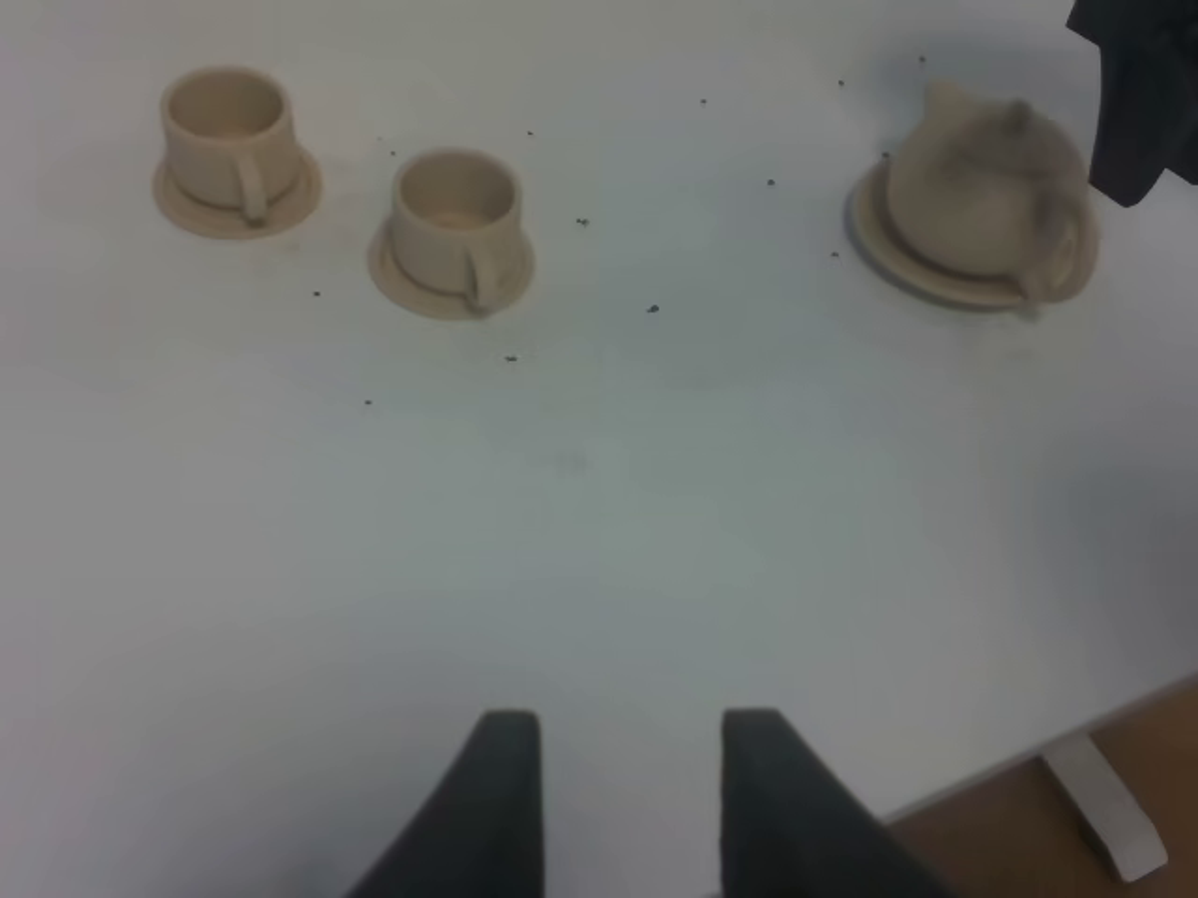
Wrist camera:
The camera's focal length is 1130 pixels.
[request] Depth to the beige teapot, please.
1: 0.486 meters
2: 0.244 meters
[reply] 1
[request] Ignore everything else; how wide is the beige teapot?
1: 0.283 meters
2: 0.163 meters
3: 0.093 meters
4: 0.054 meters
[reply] 3
